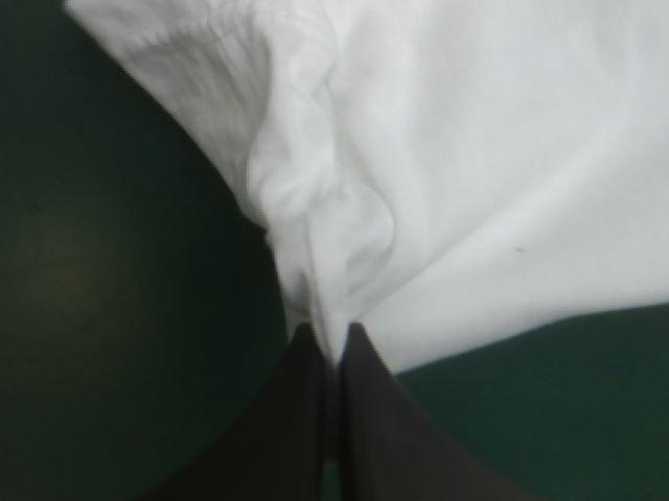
Comparing pixel (x=651, y=311) with the cloth at pixel (x=470, y=188), the object at greater depth is pixel (x=651, y=311).
Comparing pixel (x=447, y=451) with pixel (x=136, y=304), the object at greater depth is pixel (x=136, y=304).
Between the cloth at pixel (x=470, y=188) and pixel (x=215, y=172), the distance is 9.0cm.
The camera is separated from pixel (x=25, y=49) by 17.5cm.
From the lens, pixel (x=215, y=172) is about 18.6cm away.
